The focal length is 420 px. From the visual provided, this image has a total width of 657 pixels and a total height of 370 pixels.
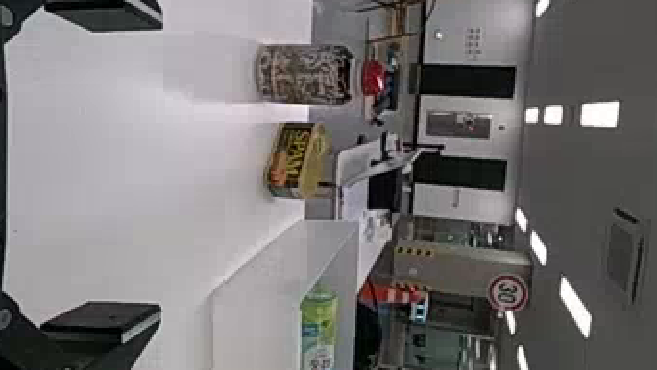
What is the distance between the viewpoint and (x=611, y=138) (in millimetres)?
4314

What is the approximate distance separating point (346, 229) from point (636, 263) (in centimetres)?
397.1

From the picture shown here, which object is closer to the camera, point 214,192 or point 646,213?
point 214,192

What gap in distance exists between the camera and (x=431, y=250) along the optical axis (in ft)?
26.195

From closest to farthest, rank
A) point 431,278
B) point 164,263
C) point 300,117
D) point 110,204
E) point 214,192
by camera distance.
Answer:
point 110,204 → point 164,263 → point 214,192 → point 300,117 → point 431,278

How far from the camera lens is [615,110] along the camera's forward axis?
13.994 ft

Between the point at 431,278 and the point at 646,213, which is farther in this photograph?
the point at 431,278

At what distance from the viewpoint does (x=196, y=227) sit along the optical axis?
1.228 feet

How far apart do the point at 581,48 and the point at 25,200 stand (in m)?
6.779

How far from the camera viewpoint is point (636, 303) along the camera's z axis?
3506 millimetres

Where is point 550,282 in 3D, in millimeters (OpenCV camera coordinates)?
(3363, 1490, 6129)

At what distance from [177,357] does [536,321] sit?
753.5cm

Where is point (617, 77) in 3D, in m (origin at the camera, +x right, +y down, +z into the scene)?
(3.159, -1.175, 4.267)

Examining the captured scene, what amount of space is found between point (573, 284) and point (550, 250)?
3.961 feet

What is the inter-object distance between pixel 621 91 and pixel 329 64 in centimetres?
494.8

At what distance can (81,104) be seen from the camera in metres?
0.249

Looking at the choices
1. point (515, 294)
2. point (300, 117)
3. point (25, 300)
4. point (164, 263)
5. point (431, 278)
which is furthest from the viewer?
point (431, 278)

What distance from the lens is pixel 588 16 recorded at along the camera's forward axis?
5.320m

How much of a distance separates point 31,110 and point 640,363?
450.1 centimetres

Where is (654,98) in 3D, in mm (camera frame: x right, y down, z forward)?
(2915, -772, 3478)

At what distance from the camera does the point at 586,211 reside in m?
4.865

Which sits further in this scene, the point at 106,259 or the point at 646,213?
the point at 646,213

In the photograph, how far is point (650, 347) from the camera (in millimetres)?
3244
